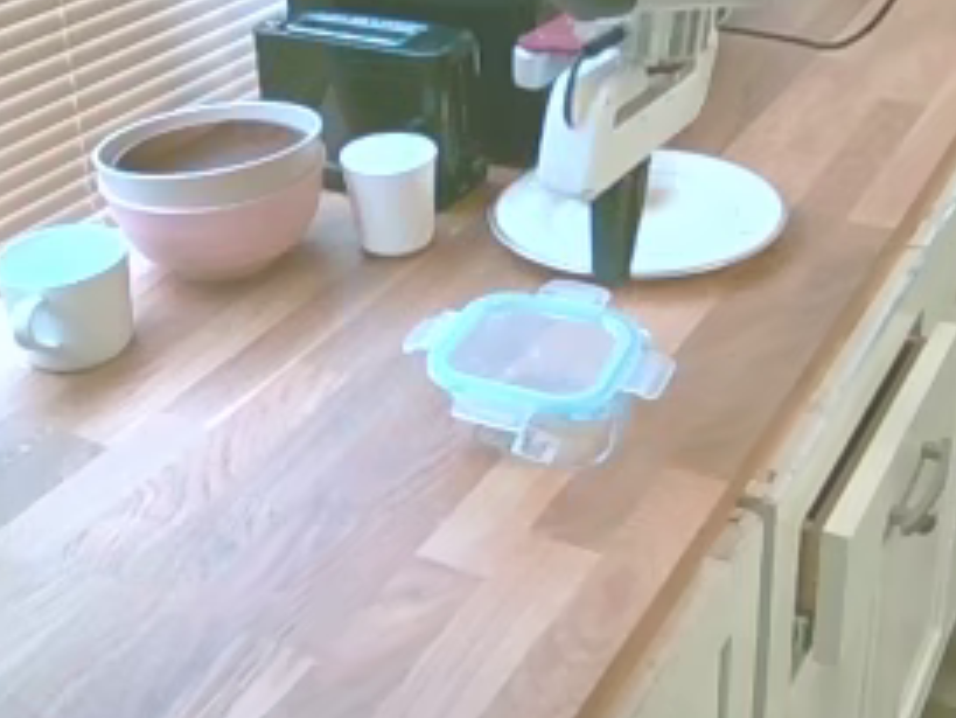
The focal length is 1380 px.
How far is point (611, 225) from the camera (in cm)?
92.8
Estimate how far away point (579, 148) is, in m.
0.82
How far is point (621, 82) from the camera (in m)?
0.83
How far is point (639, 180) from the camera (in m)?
0.93
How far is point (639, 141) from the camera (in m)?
0.89
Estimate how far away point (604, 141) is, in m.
0.83
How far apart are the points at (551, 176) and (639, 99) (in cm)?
8.5
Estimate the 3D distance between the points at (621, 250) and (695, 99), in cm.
11.9
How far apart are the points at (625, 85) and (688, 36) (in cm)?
5.1
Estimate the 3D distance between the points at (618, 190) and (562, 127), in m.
0.10
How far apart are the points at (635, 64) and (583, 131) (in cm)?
6.5
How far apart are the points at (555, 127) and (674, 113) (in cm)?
13.6
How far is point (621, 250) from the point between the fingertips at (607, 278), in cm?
3.4
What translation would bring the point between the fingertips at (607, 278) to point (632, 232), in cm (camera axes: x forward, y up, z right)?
-1.9, 3.2, 1.5
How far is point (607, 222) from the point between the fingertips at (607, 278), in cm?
5.2
